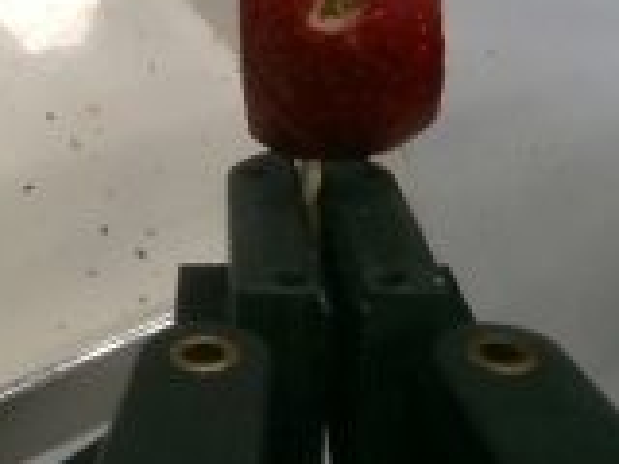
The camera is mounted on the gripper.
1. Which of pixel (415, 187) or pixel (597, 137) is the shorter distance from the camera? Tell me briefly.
Measured from the camera, the closer of pixel (415, 187) and pixel (597, 137) is pixel (415, 187).
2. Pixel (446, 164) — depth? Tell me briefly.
Pixel (446, 164) is at a depth of 235 millimetres.
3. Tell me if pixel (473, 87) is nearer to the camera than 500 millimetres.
yes
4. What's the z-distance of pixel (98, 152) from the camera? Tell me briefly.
Looking through the camera, pixel (98, 152) is about 190 millimetres away.
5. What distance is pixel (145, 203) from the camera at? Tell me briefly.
From the viewpoint of this photo, pixel (145, 203) is 186 millimetres away.
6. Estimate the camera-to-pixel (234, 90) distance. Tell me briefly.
The estimated depth of pixel (234, 90) from the camera is 221 millimetres.
